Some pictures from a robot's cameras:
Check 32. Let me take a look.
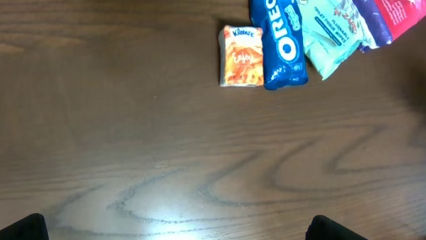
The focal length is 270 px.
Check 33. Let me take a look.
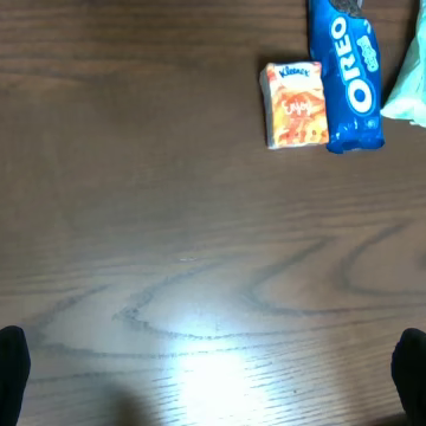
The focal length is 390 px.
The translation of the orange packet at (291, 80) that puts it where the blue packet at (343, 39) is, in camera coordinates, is 0.046 meters to the right, 0.037 meters up and 0.002 meters back.
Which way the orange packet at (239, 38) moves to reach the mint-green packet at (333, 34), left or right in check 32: right.
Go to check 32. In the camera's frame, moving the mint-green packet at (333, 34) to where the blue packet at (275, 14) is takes 0.077 meters to the left, 0.024 meters up and 0.006 meters back.
